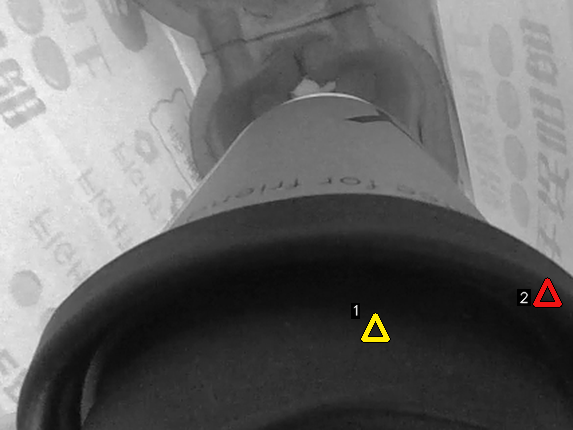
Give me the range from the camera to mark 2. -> The camera is 55 millimeters from mark 2.
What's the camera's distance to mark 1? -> The camera is 53 millimeters from mark 1.
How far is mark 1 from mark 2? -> Somewhere around 20 millimeters.
